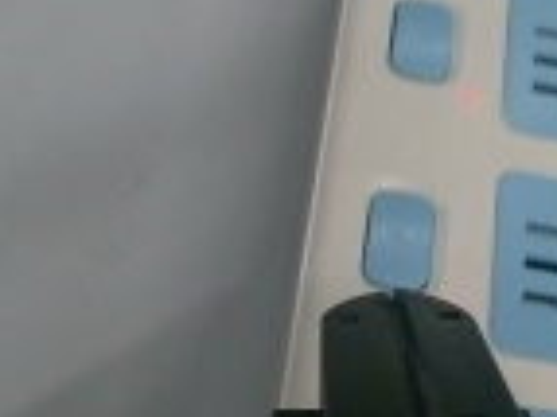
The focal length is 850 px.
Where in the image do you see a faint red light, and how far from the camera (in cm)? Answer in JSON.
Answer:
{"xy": [469, 103], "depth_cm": 15.3}

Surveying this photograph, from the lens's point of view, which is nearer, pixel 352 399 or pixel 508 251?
pixel 352 399

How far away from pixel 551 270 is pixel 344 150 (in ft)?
0.132

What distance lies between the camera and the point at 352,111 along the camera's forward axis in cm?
15.1

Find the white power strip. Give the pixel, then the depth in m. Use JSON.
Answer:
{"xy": [500, 192], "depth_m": 0.145}

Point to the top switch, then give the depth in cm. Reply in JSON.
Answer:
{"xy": [422, 40], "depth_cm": 15.9}

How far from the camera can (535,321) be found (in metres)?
0.135

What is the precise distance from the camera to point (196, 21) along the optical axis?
19.3 centimetres

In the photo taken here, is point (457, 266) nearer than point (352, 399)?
No

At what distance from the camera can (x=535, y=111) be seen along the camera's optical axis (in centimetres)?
15.3

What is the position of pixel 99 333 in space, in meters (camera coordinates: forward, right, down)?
(0.159, -0.033, 0.024)

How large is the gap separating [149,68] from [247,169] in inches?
1.25

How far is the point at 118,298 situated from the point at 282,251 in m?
0.033

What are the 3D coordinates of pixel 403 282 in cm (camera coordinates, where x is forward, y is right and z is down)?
(13.6, 2.0, 1.2)

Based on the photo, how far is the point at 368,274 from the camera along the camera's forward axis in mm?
137

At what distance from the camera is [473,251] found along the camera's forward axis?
14.0 cm

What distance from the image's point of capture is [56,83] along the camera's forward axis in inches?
7.21

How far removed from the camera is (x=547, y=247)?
0.462ft

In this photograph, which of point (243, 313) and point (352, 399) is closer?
point (352, 399)

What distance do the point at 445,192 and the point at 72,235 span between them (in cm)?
7.3
